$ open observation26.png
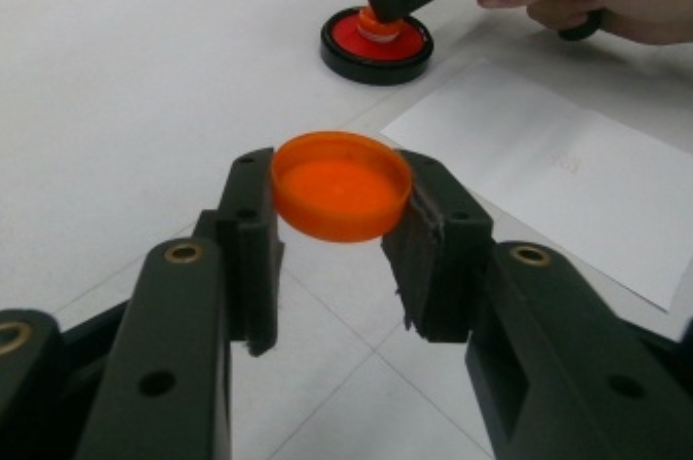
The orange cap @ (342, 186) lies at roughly 11cm from the camera.
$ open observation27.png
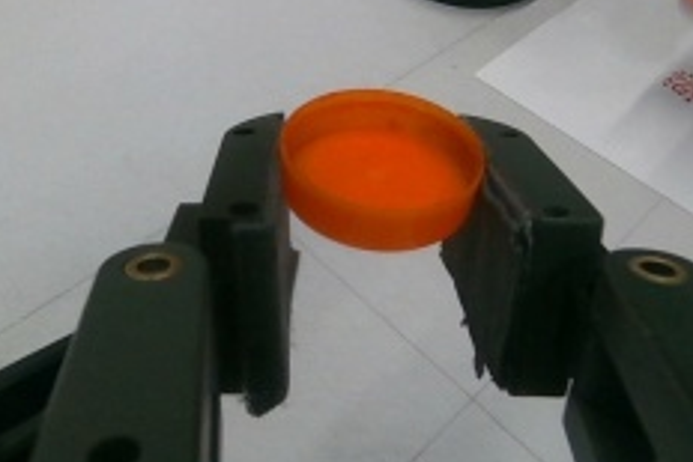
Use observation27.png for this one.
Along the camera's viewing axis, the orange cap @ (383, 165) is 10cm out.
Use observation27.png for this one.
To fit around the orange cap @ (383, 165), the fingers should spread 3cm.
